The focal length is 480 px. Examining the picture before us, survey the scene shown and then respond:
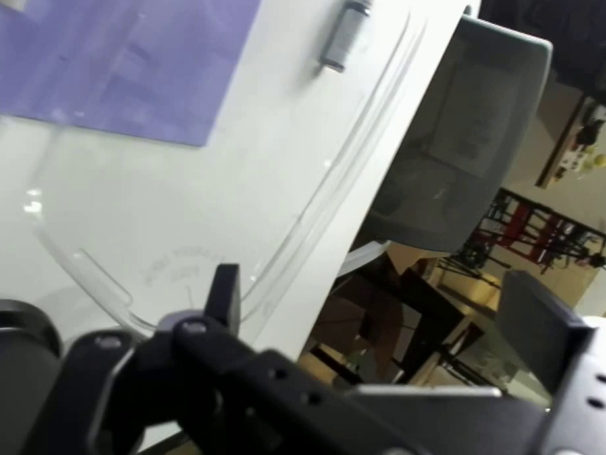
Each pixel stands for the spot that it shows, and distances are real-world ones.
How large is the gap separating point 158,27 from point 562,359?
0.304 metres

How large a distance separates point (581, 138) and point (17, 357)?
3.193 metres

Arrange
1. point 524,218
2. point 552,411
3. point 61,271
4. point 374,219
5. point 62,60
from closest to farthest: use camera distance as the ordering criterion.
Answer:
point 552,411 < point 62,60 < point 61,271 < point 374,219 < point 524,218

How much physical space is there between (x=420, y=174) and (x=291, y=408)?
1.010 meters

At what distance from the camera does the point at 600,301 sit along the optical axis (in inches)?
137.24

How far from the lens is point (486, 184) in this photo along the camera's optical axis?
104.6cm

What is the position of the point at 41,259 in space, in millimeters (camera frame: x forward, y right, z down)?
(337, -187, 23)

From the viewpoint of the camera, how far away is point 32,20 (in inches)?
10.12

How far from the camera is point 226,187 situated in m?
0.464

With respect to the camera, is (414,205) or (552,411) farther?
(414,205)

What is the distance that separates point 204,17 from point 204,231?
0.200 m

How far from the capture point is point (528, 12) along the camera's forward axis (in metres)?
2.091

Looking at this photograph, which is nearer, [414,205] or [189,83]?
[189,83]

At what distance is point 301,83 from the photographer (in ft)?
1.567

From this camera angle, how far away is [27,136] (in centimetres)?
28.7

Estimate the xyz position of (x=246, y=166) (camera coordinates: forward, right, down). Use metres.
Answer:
(0.472, -0.056, -0.060)

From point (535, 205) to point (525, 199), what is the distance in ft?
0.303

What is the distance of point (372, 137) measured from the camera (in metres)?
0.664

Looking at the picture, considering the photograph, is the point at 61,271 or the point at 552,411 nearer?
the point at 552,411

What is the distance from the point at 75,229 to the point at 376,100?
40.8cm

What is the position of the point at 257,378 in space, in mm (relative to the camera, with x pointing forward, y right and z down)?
(90, -9, 28)

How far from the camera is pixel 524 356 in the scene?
5.81 inches

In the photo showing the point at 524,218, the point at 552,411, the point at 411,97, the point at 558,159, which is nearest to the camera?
the point at 552,411
